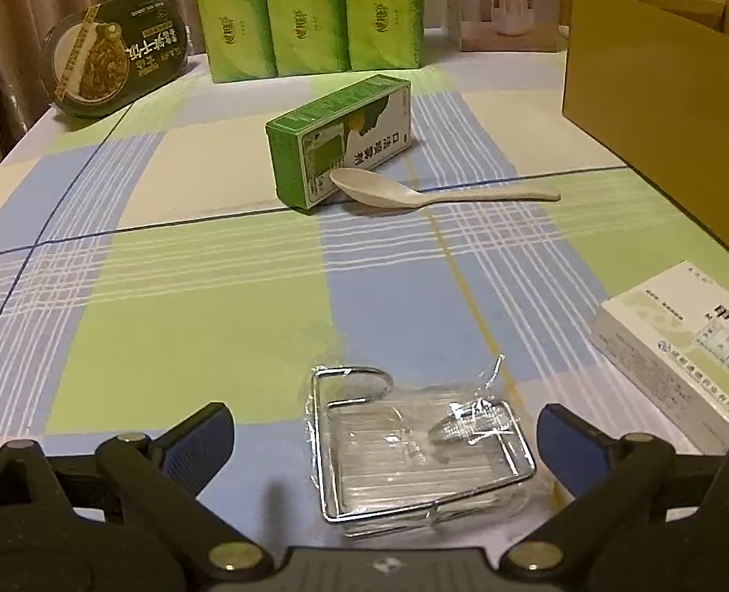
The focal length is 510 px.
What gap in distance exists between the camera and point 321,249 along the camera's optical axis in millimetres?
296

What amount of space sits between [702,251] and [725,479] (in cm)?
26.1

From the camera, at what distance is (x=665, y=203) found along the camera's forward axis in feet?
1.03

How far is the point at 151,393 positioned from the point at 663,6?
0.51 metres

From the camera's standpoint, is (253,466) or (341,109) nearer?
(253,466)

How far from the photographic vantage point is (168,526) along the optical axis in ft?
0.22

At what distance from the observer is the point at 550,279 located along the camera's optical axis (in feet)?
0.86

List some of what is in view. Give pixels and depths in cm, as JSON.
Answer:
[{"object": "green carton", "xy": [339, 149], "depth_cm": 32.4}, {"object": "checked table", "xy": [191, 287], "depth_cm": 27.7}]

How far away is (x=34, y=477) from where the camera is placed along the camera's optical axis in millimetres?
71

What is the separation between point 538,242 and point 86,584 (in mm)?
282

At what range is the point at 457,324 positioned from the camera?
0.796 feet

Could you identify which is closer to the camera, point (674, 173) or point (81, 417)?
point (81, 417)

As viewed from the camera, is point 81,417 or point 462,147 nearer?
point 81,417

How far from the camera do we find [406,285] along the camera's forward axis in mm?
267

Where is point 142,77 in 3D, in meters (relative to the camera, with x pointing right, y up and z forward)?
(-0.265, 0.256, 0.527)

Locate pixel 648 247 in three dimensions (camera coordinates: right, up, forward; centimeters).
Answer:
(17.3, 3.0, 27.9)

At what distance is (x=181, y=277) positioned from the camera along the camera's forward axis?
0.28m

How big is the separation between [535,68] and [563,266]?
1.214 feet
